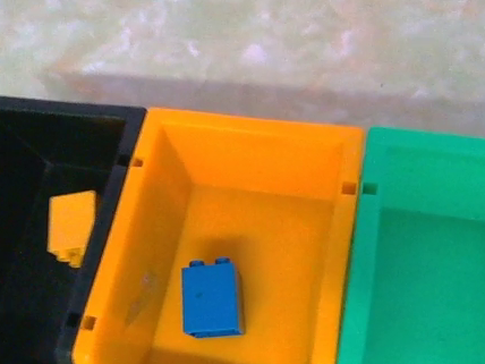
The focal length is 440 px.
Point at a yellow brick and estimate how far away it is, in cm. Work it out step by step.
Location: (71, 228)
Opposite edges: (68, 263), (73, 193)
Size in the image = √((73 − 68)² + (263 − 193)²) = 70 px
Physical size ≈ 4.7 cm
Depth = focal length × physical size ÷ size in the image = 440 × 4.7 ÷ 70 = 29.5 cm
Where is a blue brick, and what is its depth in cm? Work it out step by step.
Location: (212, 298)
Opposite edges: (181, 299), (239, 296)
Size in the image = √((239 − 181)² + (299 − 296)²) = 58 px
Physical size ≈ 3.4 cm
Depth = focal length × physical size ÷ size in the image = 440 × 3.4 ÷ 58 = 25.8 cm
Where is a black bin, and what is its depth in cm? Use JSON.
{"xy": [7, 184], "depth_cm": 30.6}
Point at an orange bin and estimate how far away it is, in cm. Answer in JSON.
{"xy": [255, 127], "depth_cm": 23.5}
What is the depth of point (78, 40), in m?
0.385
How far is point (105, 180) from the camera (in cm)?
33.2
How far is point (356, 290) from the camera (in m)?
0.198
